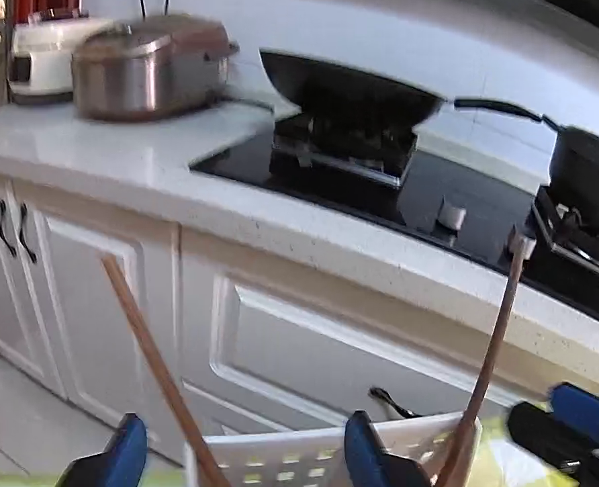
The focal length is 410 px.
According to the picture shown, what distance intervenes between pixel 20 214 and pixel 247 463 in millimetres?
707

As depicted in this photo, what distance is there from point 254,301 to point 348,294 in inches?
5.29

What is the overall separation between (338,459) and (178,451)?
0.795 metres

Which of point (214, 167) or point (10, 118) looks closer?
point (214, 167)

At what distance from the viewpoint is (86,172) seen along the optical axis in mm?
516

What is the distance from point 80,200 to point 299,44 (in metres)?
0.636

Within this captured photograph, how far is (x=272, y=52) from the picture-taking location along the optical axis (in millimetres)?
579

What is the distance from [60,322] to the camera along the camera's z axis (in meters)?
0.756

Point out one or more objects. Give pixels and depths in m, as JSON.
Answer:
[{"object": "white perforated holder", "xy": [292, 481], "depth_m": 0.177}]

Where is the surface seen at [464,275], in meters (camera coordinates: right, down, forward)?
(0.182, 0.028, 0.430)

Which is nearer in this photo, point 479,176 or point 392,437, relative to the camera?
point 392,437

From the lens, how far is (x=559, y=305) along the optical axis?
1.388 feet

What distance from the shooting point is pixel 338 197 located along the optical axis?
0.533 meters

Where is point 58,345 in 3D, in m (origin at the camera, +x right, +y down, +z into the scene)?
(-0.548, 0.217, 0.808)

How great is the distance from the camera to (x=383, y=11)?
2.710 feet

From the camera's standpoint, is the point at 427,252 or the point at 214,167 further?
the point at 214,167

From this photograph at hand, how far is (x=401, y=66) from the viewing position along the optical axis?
86.7cm

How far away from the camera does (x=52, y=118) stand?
0.765 meters
